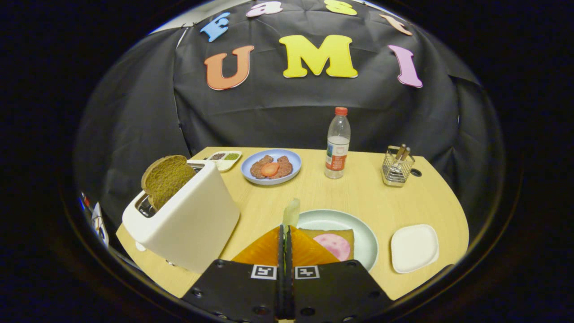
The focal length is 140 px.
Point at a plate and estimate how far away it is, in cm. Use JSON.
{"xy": [276, 153], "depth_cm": 57.9}
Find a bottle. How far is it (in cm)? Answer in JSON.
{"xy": [339, 128], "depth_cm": 35.9}
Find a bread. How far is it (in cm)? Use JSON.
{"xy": [170, 173], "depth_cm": 16.0}
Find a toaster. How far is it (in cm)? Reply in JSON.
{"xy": [184, 230], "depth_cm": 13.9}
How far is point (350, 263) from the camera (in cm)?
6.1
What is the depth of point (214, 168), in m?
0.23
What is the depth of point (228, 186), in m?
0.43
